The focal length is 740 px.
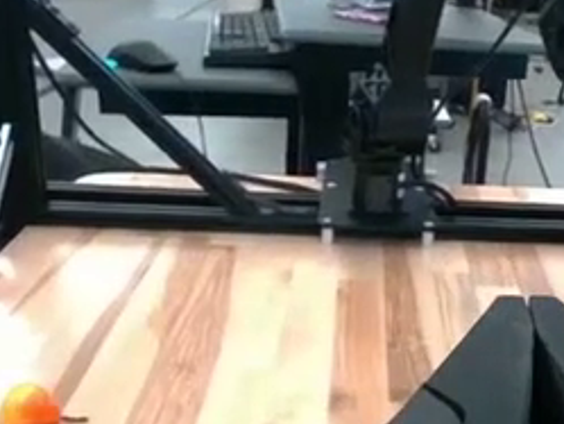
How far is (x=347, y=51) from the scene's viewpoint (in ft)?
3.798

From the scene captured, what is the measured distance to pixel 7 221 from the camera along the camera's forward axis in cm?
82.0

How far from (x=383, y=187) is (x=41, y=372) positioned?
1.223 feet

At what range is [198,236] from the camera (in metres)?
0.812

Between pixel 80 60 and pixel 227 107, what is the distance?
445mm

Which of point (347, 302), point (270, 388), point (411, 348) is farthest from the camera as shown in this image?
point (347, 302)

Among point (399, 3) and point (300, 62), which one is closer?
point (399, 3)

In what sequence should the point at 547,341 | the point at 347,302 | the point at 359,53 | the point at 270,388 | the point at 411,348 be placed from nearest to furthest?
the point at 547,341 < the point at 270,388 < the point at 411,348 < the point at 347,302 < the point at 359,53

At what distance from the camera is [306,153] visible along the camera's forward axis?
48.95 inches

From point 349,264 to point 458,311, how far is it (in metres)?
0.135

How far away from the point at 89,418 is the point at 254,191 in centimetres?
39.2

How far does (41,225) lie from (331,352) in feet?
1.253

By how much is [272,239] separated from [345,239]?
0.250ft

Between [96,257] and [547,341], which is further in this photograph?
[96,257]

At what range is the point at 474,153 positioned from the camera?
1580 millimetres

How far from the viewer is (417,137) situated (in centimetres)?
75.4

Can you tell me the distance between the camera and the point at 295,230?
2.670ft

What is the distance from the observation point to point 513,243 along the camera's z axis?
0.788 meters

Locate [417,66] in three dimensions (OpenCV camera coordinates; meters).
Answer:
(0.133, -0.142, 0.711)

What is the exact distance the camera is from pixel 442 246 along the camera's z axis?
789 millimetres

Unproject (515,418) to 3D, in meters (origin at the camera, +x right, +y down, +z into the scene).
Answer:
(0.021, 0.019, 0.065)

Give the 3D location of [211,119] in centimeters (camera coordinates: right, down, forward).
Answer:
(-10.6, -15.0, 124.6)
